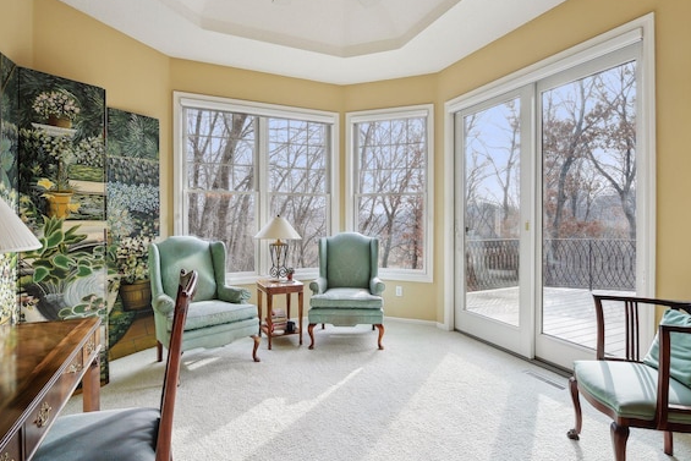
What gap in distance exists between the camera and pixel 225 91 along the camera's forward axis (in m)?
3.98

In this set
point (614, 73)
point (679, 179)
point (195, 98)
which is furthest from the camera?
point (195, 98)

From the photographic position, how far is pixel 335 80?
4.36 metres

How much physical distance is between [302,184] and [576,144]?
9.10 feet

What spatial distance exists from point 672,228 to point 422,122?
2602 mm

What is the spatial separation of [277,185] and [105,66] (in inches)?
74.5

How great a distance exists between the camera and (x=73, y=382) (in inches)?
55.2

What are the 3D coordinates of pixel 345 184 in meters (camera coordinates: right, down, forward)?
(0.00, -0.56, 4.51)

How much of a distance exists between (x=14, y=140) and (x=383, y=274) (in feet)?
11.3

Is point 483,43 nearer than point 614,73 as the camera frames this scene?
No

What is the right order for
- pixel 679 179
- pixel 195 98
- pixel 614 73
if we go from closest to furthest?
pixel 679 179 → pixel 614 73 → pixel 195 98

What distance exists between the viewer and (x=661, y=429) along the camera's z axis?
1527mm

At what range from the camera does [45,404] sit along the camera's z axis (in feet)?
3.75

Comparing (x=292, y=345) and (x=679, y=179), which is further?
(x=292, y=345)

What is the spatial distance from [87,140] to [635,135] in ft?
12.5

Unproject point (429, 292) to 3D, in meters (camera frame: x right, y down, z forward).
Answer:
(0.96, 0.70, 4.23)

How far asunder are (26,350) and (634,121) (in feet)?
11.4

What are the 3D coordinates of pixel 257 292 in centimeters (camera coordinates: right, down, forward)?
(-93, 66, 399)

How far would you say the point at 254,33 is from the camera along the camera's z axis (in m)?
3.37

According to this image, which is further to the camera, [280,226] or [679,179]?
[280,226]

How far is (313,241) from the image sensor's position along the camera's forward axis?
450 cm

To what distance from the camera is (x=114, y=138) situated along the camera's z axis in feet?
10.5

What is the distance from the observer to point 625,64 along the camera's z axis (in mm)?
2462
